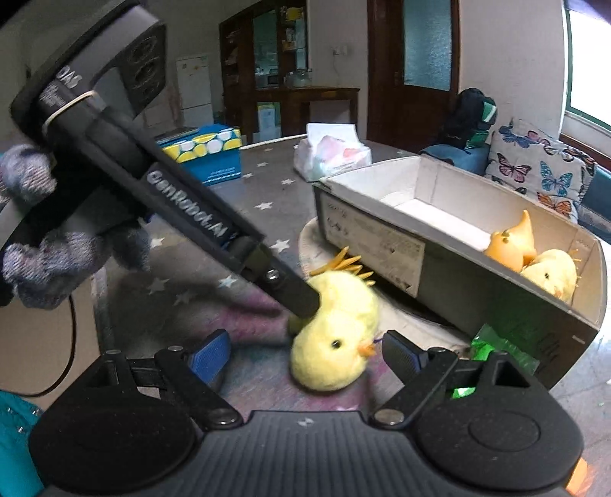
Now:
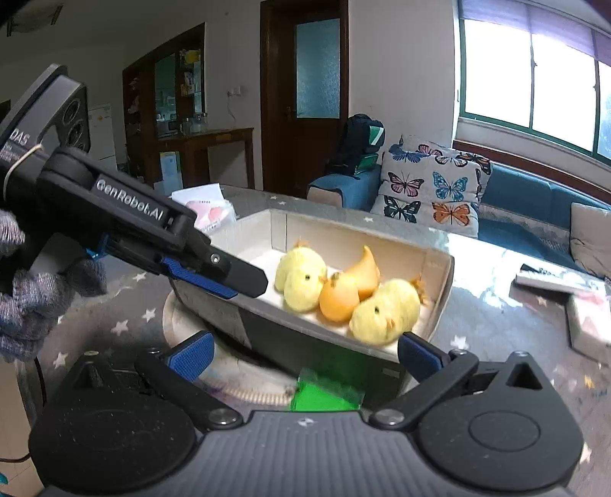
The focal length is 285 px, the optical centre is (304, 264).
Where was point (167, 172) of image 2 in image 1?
[264, 124]
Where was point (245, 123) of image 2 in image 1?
[351, 82]
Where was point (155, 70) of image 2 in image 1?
[253, 24]
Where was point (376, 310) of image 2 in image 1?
[546, 275]
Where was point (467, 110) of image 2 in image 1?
[572, 105]
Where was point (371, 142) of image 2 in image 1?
[484, 119]
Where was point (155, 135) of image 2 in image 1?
[254, 87]
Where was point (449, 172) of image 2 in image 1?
[556, 164]
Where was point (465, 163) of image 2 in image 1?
[571, 158]
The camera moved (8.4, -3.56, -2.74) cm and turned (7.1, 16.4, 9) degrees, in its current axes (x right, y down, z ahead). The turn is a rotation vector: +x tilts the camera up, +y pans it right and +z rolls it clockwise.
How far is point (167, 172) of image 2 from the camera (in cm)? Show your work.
Match in image 1: (264, 124)
Lens distortion: too large to triangulate
Depth by eye ≈ 355.4 cm
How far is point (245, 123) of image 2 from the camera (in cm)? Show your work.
Match in image 1: (351, 82)
Lens distortion: too large to triangulate
Depth by eye ≈ 240.4 cm
